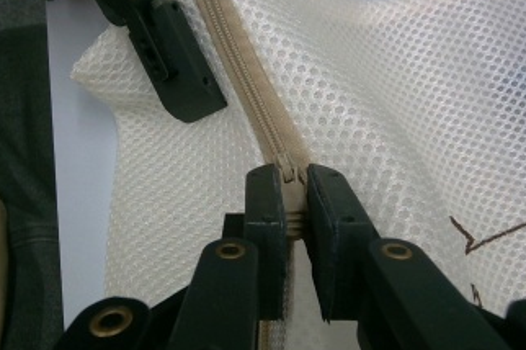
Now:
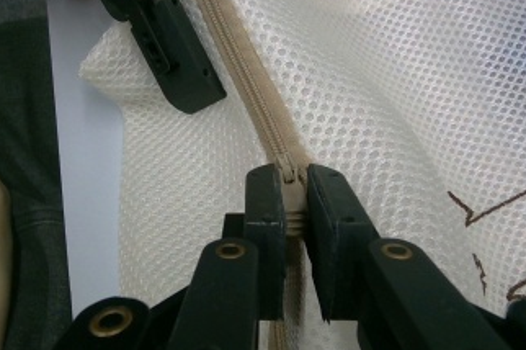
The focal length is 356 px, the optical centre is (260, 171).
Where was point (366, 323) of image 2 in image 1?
on the gripper
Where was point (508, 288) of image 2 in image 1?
hidden
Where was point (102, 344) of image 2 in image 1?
on the gripper
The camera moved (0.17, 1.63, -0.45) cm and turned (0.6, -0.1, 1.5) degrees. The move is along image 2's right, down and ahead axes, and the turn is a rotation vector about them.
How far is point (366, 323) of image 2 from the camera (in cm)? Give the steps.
In image 1: it moves with the camera, so can't triangulate
Depth by eye ≈ 7.0 cm
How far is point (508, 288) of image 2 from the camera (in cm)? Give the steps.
In image 1: hidden, so can't triangulate
Depth by eye ≈ 13.8 cm
